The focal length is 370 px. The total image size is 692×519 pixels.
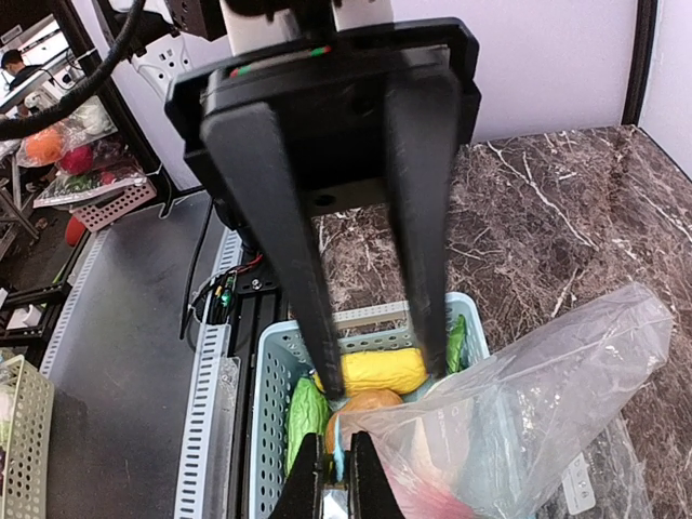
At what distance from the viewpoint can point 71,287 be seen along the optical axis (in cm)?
64.0

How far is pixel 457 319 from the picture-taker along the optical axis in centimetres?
34.2

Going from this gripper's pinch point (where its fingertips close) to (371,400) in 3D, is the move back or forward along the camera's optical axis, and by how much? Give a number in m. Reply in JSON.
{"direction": "forward", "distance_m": 0.225}

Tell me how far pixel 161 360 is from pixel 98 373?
0.130m

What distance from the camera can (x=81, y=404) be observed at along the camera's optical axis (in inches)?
17.53

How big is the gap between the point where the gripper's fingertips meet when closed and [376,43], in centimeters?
12.1

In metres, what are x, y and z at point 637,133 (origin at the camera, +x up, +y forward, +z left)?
(0.251, 0.533, -0.595)

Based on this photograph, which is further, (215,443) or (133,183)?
(133,183)

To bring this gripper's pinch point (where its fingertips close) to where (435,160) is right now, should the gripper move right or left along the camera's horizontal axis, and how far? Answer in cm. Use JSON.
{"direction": "right", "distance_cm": 2.4}

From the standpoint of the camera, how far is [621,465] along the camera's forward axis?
24.8 cm

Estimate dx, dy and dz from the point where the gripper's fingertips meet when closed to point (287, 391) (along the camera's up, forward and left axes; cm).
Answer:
(-8.6, 27.9, 5.2)

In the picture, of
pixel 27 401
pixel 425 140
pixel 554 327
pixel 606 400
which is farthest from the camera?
pixel 27 401

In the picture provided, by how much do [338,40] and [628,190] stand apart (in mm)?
589

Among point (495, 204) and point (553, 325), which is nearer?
point (553, 325)

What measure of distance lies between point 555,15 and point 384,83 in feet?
2.094

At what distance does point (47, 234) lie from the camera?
8.409 feet

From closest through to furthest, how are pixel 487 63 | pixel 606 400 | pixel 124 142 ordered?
pixel 606 400
pixel 487 63
pixel 124 142

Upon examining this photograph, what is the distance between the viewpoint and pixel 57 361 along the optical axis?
1.687 ft

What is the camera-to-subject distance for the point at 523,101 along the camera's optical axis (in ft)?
1.908

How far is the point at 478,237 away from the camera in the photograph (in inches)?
18.76

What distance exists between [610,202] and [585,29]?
330mm

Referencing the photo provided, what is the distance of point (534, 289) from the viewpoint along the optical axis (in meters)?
0.403

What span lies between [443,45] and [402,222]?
2.52 inches

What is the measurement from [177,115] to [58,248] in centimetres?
303.8

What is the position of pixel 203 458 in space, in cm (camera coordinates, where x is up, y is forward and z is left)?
(-22.5, 36.1, 15.0)

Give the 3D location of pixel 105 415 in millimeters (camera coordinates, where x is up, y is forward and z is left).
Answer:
(-221, 426, 328)

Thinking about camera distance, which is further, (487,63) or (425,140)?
(487,63)
